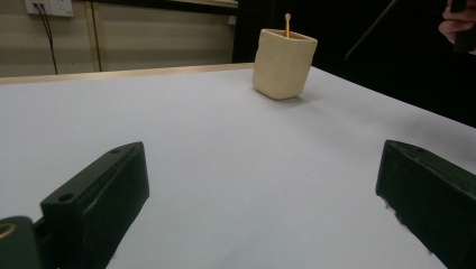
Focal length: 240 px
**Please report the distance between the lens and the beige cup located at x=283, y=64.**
Approximately 16.0 in.

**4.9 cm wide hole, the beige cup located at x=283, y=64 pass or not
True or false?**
false

